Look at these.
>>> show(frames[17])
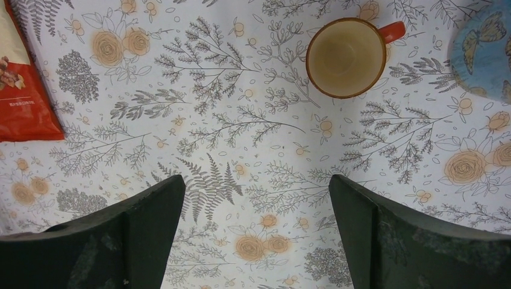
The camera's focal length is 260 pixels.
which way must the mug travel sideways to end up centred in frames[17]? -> Left.
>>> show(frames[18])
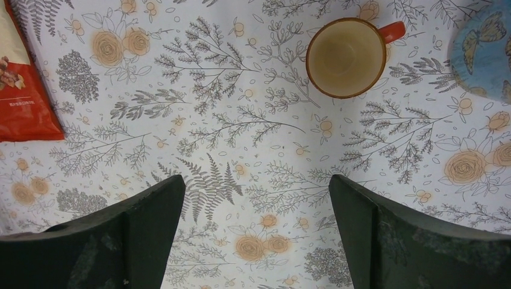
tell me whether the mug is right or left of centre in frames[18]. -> Right.
